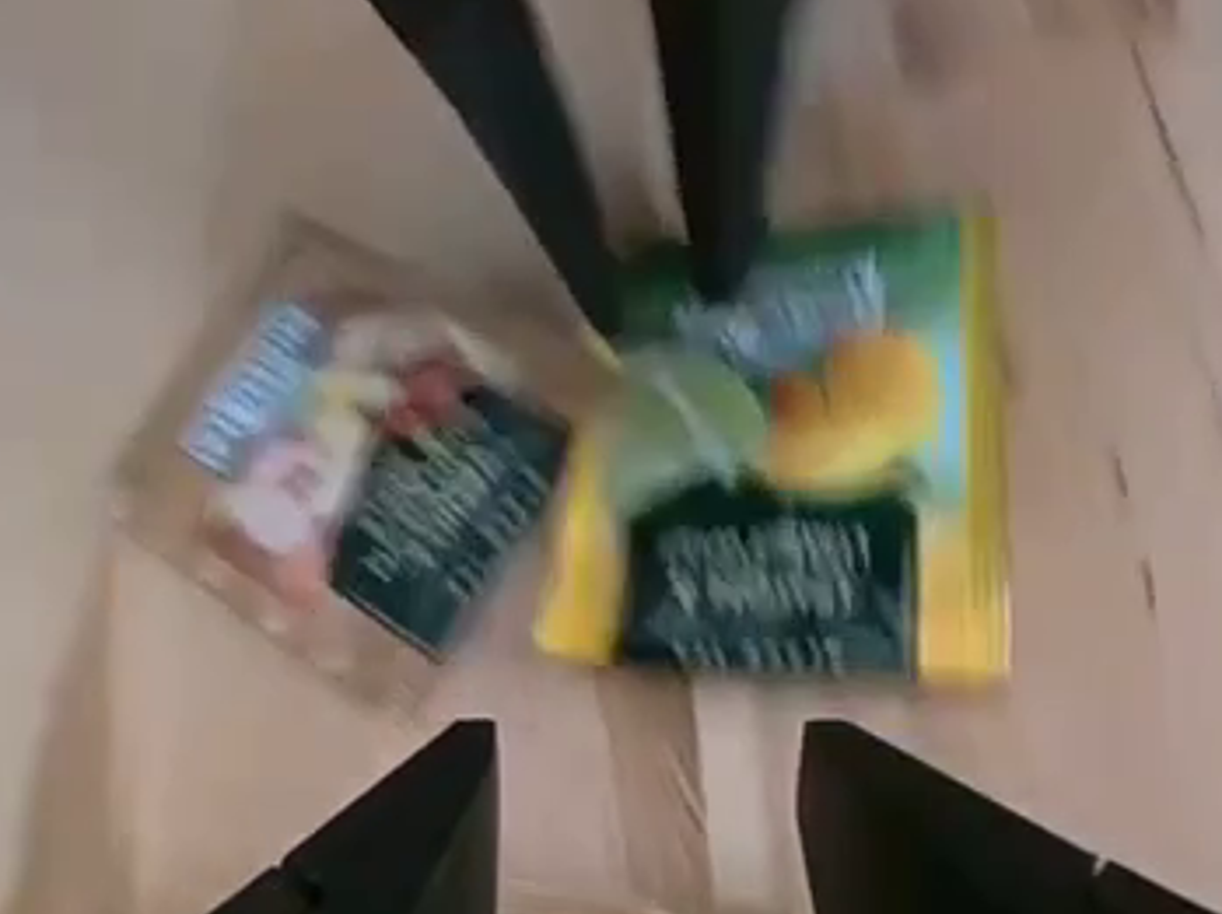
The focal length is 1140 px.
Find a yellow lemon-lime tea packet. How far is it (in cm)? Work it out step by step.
Location: (786, 485)
Endpoints: (572, 448), (1003, 448)
Apparent size = 1003 - 572 = 431 px
Real size ≈ 6.6 cm
Distance = focal length × real size / apparent size = 1140 × 6.6 / 431 = 17.5 cm
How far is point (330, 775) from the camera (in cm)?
18.0
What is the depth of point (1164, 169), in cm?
17.3
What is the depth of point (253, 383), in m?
0.207
